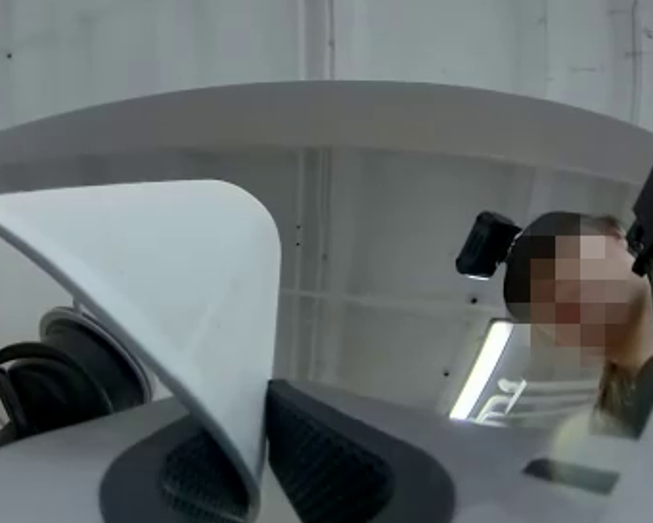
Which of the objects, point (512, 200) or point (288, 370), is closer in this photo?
point (512, 200)

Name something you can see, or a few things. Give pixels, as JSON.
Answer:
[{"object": "shade", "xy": [154, 269]}]

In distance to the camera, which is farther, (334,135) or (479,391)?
(479,391)

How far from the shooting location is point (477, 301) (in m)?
2.551

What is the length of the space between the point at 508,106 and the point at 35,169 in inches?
172.43

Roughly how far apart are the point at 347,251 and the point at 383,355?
1147 mm

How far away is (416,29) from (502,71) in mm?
745

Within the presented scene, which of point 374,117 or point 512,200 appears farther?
point 512,200

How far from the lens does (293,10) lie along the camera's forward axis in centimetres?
177.8

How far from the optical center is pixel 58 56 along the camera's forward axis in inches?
72.34

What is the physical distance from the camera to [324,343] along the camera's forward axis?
2.851 metres

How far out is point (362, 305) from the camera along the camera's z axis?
103.90 inches

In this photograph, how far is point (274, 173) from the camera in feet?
7.441

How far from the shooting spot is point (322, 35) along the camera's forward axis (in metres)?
1.796

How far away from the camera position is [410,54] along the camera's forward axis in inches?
73.91

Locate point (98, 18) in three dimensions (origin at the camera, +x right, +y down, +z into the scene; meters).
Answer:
(-2.129, -2.481, 1.729)

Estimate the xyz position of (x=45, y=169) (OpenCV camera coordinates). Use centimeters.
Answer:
(-328.0, -109.1, 229.7)

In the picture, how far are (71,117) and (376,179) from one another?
2043mm
